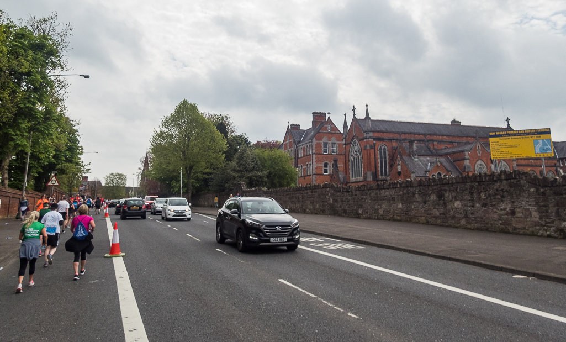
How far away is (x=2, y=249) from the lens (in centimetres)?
1131

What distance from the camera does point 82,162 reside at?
167 ft

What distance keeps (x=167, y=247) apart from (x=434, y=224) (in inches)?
480

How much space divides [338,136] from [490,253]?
2523 inches

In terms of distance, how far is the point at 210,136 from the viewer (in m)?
49.8

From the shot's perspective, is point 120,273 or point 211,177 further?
point 211,177

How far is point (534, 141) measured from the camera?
78.7 feet

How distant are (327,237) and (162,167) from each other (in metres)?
41.9

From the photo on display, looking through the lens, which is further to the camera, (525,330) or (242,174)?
(242,174)

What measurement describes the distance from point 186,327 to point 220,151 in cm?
4727

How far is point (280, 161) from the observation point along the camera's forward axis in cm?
5603

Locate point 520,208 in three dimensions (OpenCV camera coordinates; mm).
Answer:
(8658, 1369, 13711)

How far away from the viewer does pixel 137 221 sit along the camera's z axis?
2567 cm

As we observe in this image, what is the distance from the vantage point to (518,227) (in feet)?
45.3

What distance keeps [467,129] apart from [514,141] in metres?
56.5

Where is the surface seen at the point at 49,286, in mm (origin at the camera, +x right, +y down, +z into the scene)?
(-4288, 2119, 6902)

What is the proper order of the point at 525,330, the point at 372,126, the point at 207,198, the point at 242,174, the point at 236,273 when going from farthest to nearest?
the point at 372,126, the point at 207,198, the point at 242,174, the point at 236,273, the point at 525,330

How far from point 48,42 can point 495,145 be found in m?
30.1

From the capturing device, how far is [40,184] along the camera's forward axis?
50000 mm

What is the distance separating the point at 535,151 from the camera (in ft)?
78.2

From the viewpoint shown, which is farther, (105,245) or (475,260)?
(105,245)

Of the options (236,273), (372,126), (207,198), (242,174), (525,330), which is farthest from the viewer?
(372,126)

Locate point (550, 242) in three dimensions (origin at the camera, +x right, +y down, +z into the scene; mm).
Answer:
(8357, 2227, 11758)
